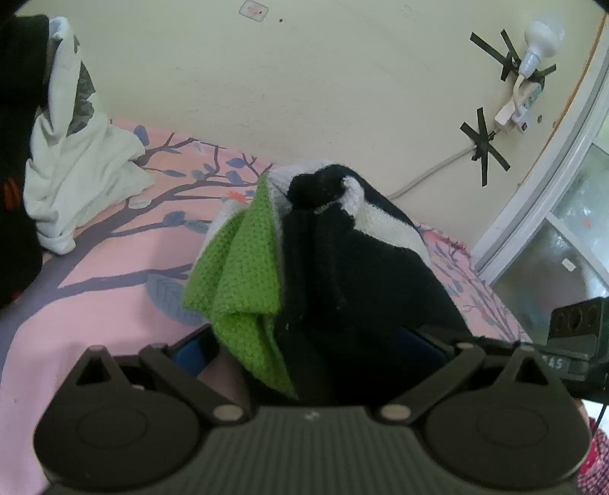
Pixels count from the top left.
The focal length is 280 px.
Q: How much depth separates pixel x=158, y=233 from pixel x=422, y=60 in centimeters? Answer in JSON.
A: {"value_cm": 15.7}
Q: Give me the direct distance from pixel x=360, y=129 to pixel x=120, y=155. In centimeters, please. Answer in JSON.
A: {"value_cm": 37.3}
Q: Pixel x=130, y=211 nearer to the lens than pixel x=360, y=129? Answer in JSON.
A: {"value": true}
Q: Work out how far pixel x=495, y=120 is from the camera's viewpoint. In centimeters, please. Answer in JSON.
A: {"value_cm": 44.1}
